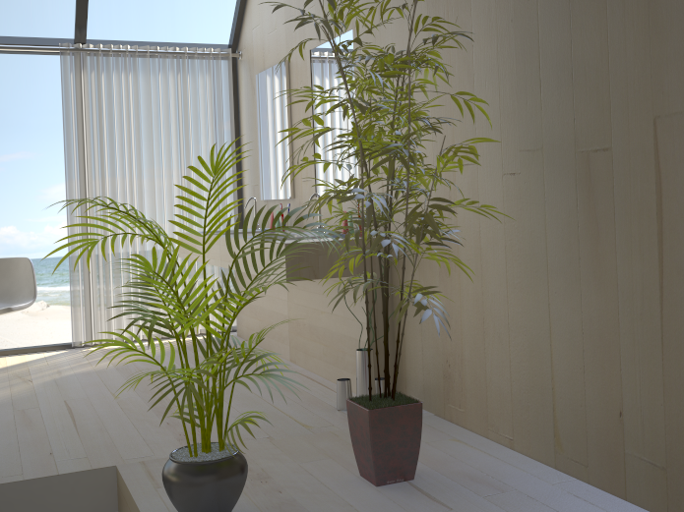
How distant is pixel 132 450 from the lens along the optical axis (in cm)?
356

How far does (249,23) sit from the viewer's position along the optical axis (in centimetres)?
615

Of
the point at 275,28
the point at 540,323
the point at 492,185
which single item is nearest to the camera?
the point at 540,323

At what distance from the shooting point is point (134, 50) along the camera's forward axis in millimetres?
6100

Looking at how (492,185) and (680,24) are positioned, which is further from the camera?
(492,185)

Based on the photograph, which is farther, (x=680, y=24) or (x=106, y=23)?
(x=106, y=23)

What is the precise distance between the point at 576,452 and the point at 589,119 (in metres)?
1.11

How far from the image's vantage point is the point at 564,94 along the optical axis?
9.31ft

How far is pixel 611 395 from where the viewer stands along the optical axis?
2.73m

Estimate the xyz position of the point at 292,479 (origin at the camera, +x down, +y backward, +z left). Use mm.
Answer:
(773, -3093, 168)

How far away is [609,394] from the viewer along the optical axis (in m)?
2.74

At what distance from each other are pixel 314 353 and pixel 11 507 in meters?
1.98

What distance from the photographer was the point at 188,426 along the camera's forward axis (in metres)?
3.90

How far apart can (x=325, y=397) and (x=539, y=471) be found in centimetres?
149

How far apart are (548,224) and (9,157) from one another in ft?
46.8

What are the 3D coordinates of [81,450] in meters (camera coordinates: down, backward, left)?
(0.78, -3.60, 1.04)

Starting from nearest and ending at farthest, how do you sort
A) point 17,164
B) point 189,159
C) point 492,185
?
point 492,185
point 189,159
point 17,164

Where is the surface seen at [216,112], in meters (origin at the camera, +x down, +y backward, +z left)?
(-1.06, -6.39, 0.92)

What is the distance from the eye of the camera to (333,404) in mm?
4161

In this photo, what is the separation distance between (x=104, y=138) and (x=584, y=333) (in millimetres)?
4173

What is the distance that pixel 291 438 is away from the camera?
361 cm

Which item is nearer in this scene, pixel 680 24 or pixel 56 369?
pixel 680 24

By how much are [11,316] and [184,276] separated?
14.2 m
